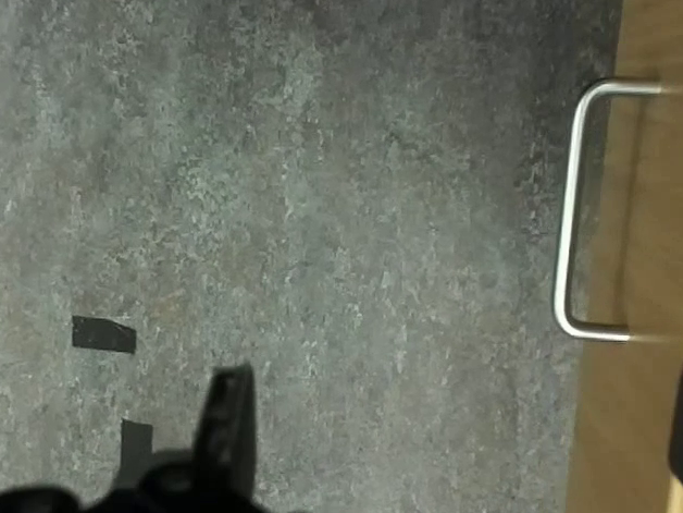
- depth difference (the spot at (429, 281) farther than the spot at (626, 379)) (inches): 31
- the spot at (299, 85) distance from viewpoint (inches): 42
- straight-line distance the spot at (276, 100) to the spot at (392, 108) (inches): 6
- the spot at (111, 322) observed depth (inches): 46
